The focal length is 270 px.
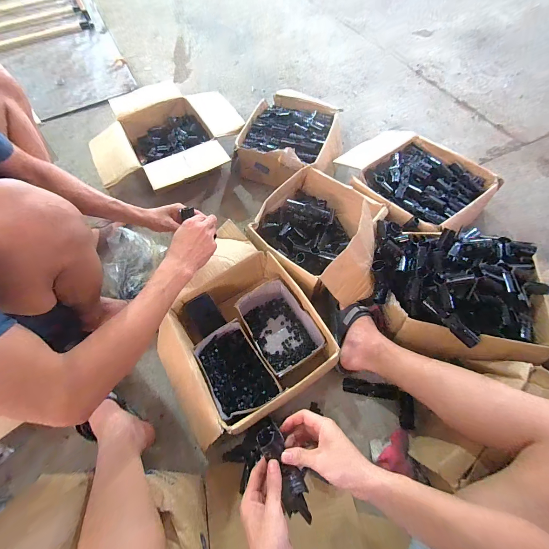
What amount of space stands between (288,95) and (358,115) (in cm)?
34.9

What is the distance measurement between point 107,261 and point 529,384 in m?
1.132

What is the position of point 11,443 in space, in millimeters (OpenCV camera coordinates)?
(-620, 399, 633)

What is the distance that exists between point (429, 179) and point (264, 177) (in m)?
0.547

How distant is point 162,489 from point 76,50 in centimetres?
220.3

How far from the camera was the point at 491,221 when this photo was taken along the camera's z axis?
90.6 cm

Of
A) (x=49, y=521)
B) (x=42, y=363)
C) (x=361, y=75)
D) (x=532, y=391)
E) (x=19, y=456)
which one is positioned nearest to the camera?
(x=42, y=363)

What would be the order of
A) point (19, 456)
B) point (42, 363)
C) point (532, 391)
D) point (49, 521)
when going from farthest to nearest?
point (19, 456) > point (532, 391) > point (49, 521) > point (42, 363)

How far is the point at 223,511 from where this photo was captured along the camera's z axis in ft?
1.866

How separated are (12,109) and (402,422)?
1.117 metres

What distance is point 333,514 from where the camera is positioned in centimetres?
55.3

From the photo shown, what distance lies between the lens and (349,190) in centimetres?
81.5

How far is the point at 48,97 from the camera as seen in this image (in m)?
1.250

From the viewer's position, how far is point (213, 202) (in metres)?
1.003

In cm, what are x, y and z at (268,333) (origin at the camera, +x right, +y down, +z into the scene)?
(-1.6, 16.0, 73.1)

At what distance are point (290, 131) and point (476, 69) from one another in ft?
3.838

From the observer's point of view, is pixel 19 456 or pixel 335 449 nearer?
pixel 335 449

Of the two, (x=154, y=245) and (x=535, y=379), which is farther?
(x=154, y=245)

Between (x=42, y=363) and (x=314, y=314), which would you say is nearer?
(x=42, y=363)

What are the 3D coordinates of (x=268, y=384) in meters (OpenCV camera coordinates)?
(-0.014, 0.254, 0.617)

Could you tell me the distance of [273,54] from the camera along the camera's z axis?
141.2 cm

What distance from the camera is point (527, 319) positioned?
594 millimetres

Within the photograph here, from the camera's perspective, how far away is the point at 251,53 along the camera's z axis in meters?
1.412
